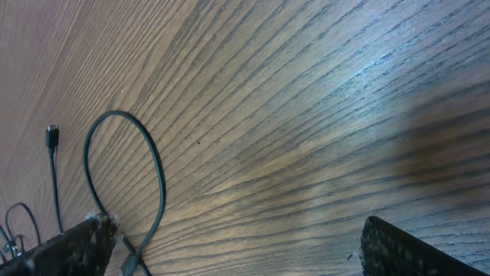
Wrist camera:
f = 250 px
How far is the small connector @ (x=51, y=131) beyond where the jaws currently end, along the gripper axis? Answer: about 0.207 metres
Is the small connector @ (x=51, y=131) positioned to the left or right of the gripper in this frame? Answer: left
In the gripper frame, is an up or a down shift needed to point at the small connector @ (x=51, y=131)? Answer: down
